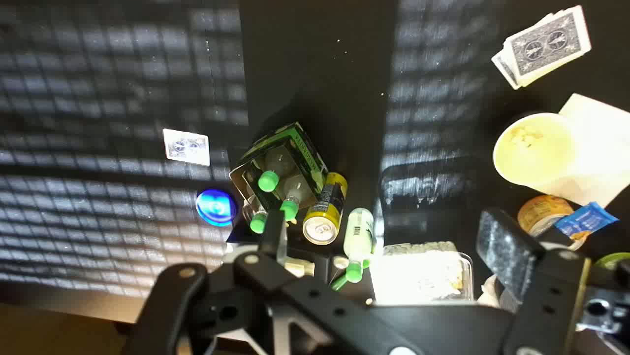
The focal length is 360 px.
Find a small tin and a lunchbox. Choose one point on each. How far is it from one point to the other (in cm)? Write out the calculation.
Small tin: at (541, 212), depth ≈ 59.1 cm
Lunchbox: at (418, 273), depth ≈ 71.2 cm
Offset across the image ≈ 21.4 cm
Depth offset = 71.2 - 59.1 = 12.1 cm
Straight-line distance = √(offset across the image² + depth offset²) = √(21.4² + 12.1²) = 24.6 cm
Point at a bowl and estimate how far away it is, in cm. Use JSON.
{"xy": [536, 152], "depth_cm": 56.9}
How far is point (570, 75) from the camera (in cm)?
52.1
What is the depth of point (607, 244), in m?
0.64
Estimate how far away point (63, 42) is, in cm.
62.7
